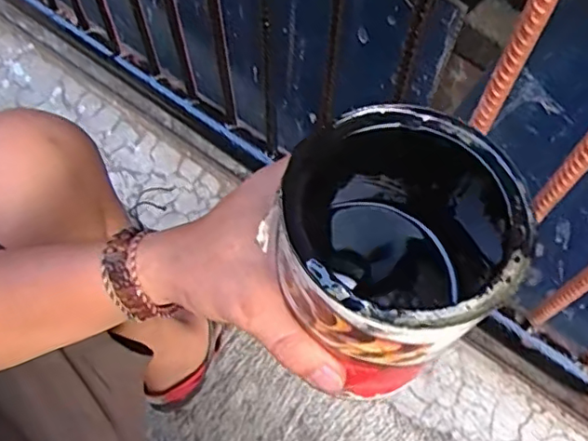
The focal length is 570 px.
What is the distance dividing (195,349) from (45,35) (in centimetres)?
57.5

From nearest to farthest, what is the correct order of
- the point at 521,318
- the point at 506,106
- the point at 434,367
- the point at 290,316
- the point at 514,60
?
the point at 290,316 → the point at 514,60 → the point at 506,106 → the point at 521,318 → the point at 434,367

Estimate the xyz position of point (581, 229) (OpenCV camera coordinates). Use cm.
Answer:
(24.5, 0.8, 50.2)

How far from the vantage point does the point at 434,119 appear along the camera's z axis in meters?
0.252

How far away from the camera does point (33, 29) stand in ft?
3.023

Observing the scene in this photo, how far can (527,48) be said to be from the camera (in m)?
0.329

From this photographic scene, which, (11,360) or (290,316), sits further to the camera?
(11,360)

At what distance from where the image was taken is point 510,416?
67.5cm

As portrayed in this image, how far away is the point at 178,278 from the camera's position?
11.25 inches

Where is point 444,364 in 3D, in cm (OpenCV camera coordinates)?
(17.9, 17.2, 69.4)

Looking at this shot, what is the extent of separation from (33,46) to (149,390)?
23.72 inches

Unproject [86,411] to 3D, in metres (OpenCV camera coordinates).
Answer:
(-0.154, 0.142, 0.416)

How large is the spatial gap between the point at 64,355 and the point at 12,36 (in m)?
0.737

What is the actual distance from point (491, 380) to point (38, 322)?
0.539 meters

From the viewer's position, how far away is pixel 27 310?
0.322 metres

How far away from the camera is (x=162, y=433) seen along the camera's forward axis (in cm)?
75.0

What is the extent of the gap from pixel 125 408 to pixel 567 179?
1.283 ft

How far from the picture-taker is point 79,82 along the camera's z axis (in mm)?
893

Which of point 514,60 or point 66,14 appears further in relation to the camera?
point 66,14

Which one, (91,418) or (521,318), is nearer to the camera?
(91,418)

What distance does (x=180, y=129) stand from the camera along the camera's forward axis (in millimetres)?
842

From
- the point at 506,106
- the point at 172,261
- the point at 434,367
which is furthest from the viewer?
the point at 434,367

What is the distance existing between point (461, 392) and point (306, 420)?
0.628ft
